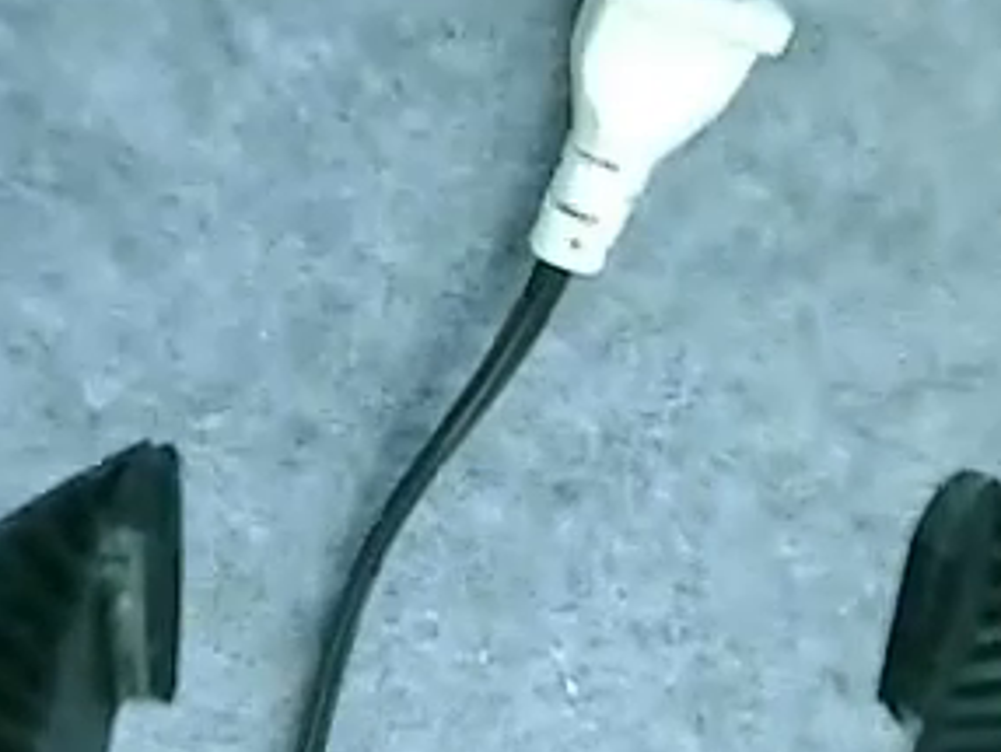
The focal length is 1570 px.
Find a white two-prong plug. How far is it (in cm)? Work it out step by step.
Pixel: (670, 36)
Edge pixels: (570, 52), (739, 83)
Size in pixels = sqrt((739 - 570)^2 + (83 - 52)^2) = 172 px
Real size: about 2.0 cm
Depth = focal length * real size / size in pixels = 1570 * 2.0 / 172 = 18.3 cm
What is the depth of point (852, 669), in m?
0.225
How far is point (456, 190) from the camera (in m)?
0.196
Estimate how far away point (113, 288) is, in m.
0.200
